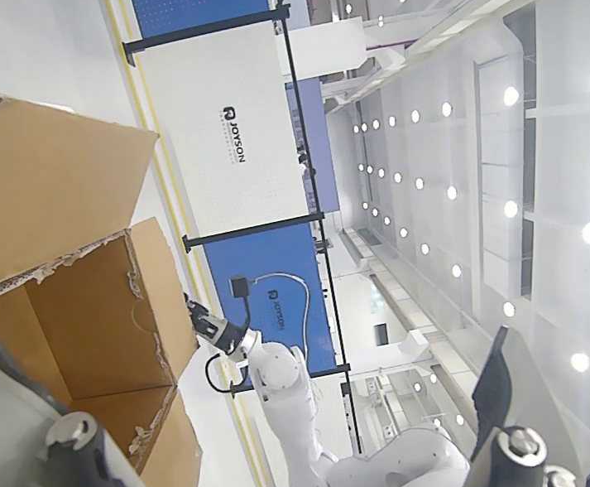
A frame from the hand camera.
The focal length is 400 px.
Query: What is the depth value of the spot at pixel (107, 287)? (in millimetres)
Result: ~517 millimetres
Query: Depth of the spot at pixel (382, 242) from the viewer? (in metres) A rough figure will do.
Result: ~9.80 metres
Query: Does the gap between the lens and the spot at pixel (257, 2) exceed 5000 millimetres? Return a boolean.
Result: False
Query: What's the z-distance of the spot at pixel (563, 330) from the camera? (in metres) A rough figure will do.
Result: ~5.90 metres
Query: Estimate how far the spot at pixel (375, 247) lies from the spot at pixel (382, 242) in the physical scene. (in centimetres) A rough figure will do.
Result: ~42 centimetres
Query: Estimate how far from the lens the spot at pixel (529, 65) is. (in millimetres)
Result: ~6280 millimetres
